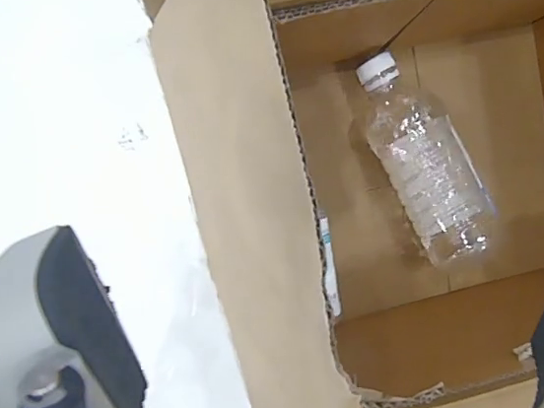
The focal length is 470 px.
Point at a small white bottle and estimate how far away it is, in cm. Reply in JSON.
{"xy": [409, 130], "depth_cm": 36.2}
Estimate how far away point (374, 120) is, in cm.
37.1
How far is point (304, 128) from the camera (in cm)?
39.2
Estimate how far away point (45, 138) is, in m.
0.371
